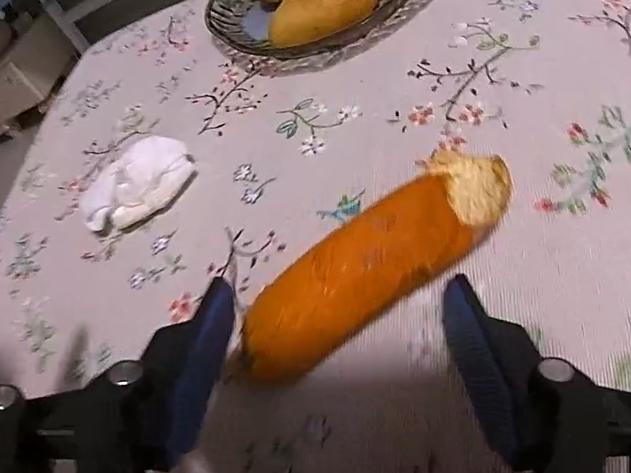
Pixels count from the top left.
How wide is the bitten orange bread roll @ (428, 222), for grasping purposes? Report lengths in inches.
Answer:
1.0 in
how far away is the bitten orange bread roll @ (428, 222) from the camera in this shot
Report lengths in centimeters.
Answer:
11.4 cm
